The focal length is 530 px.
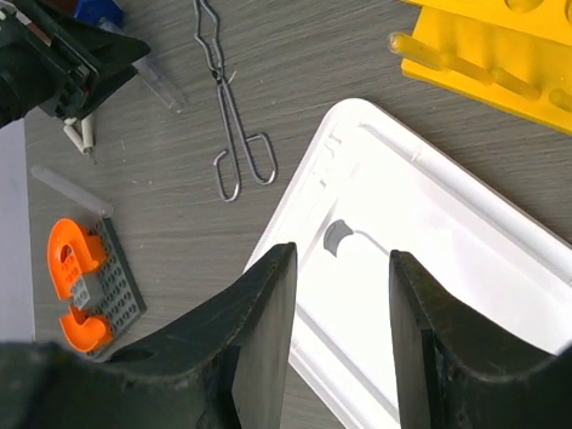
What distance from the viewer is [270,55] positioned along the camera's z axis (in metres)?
0.471

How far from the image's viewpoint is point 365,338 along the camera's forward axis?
1.353 ft

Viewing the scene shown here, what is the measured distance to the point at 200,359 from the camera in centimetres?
7.3

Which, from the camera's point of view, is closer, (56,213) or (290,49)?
(290,49)

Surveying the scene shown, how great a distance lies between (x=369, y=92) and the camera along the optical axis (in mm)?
404

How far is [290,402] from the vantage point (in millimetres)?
473

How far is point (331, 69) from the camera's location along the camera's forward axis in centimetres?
42.7

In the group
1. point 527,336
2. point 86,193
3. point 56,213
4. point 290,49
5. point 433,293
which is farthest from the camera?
point 56,213

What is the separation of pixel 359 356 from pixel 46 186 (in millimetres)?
530

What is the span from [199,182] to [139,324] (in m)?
0.192

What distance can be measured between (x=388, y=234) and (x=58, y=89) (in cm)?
33.1

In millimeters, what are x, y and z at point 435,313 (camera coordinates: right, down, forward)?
(27, 18, 92)

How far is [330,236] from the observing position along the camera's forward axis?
0.430 meters

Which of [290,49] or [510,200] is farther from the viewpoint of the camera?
[290,49]

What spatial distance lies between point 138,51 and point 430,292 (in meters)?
0.507

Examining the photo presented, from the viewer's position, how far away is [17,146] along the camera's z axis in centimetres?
81.9

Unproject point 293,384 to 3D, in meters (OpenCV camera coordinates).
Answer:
(0.008, 0.150, 0.469)

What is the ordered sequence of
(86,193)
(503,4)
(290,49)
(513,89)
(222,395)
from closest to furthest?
1. (222,395)
2. (503,4)
3. (513,89)
4. (290,49)
5. (86,193)

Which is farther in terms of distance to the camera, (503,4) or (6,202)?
(6,202)

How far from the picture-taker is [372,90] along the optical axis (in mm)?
401

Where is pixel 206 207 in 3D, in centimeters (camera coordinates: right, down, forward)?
(-7.7, -0.7, 53.6)

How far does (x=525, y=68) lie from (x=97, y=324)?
539 millimetres

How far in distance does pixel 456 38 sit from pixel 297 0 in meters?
0.165
